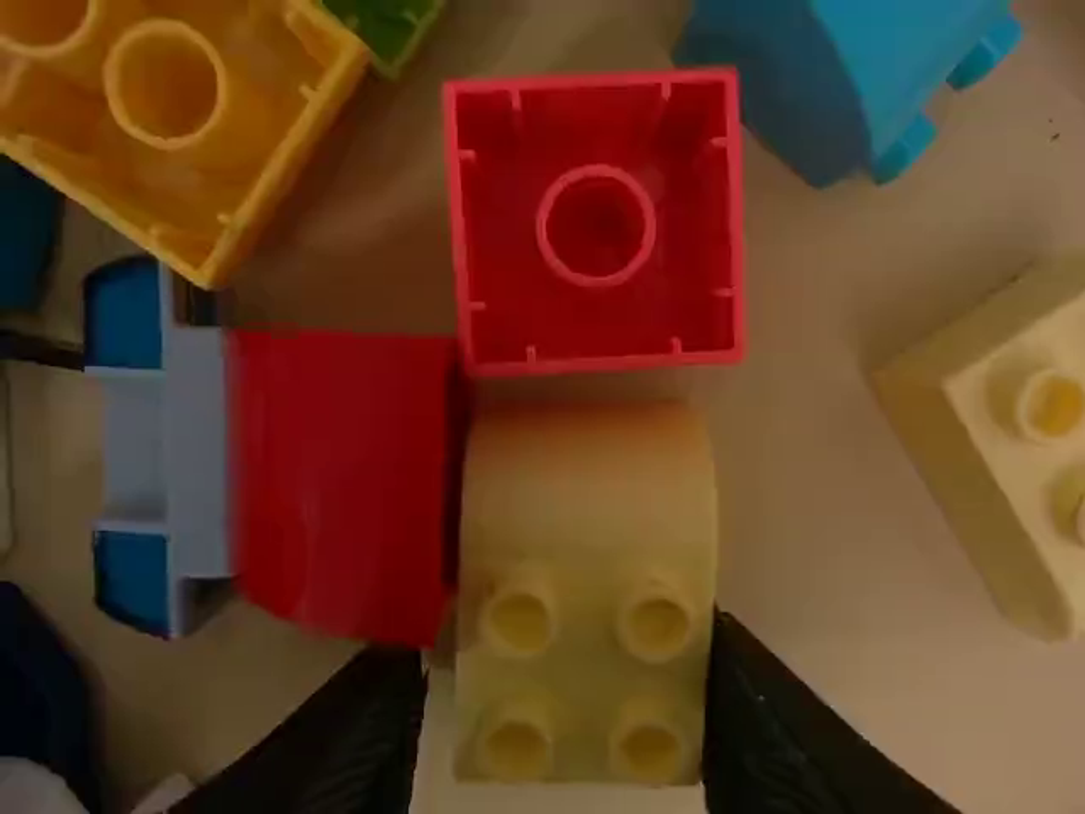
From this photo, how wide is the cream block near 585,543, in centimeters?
3.0 cm

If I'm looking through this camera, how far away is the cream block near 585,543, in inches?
3.1 in

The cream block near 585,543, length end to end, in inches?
1.9 in

